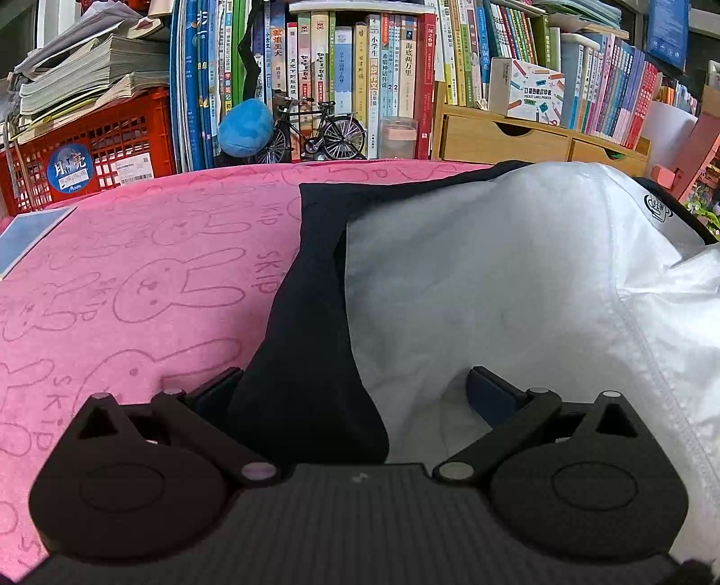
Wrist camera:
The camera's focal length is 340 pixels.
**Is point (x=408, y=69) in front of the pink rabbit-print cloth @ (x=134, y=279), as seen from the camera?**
No.

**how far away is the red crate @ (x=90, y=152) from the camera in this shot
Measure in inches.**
I'd estimate 12.9 inches.

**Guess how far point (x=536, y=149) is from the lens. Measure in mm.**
Point (x=536, y=149) sits about 447 millimetres away.

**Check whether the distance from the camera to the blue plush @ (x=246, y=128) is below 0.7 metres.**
Yes.

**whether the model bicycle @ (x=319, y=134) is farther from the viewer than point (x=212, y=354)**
Yes.

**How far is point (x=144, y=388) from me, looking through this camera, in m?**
About 0.144 metres.

